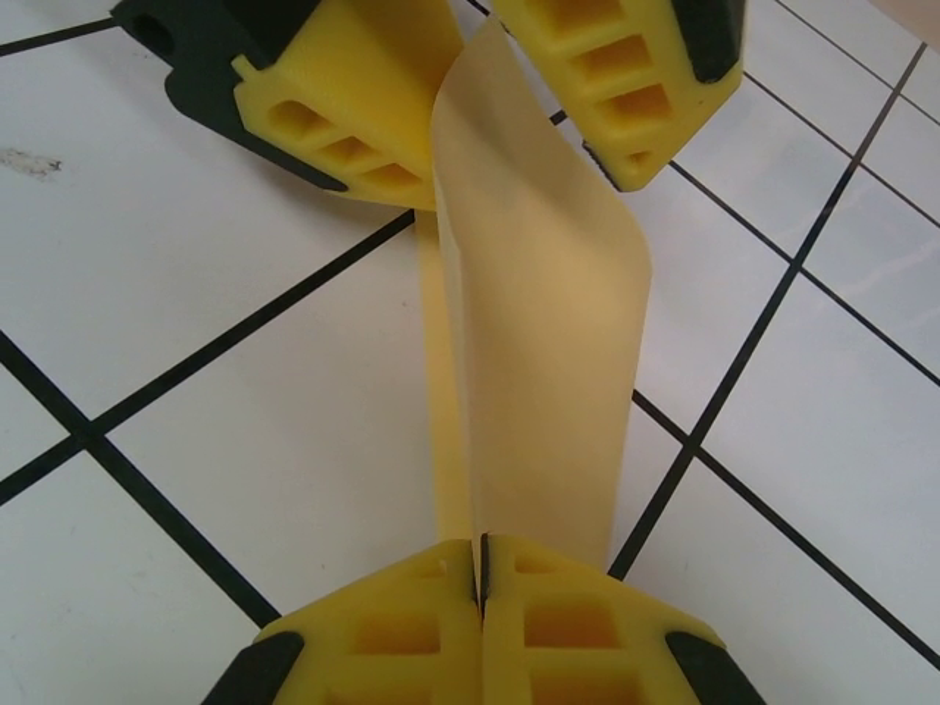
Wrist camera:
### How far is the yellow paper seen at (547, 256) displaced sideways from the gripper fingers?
Right by 17 millimetres

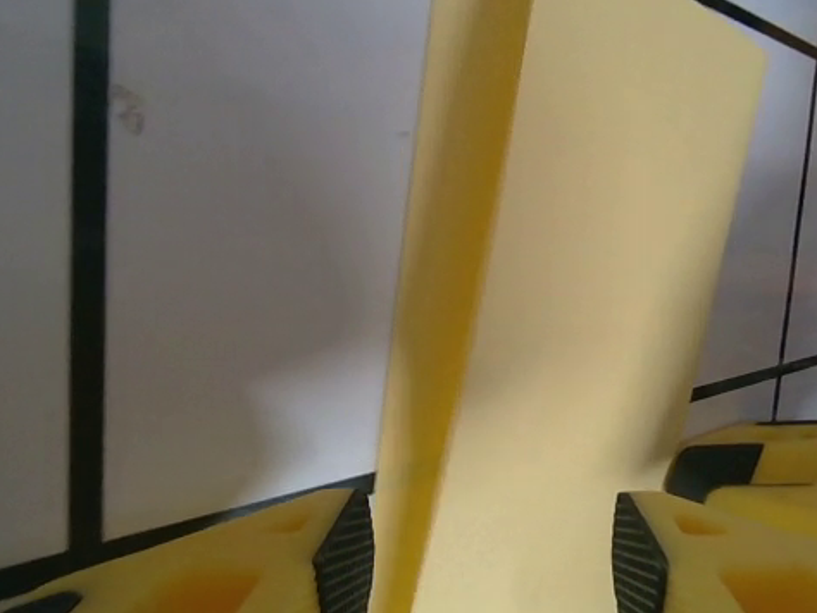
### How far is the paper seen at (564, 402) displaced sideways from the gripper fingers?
Right by 16 millimetres

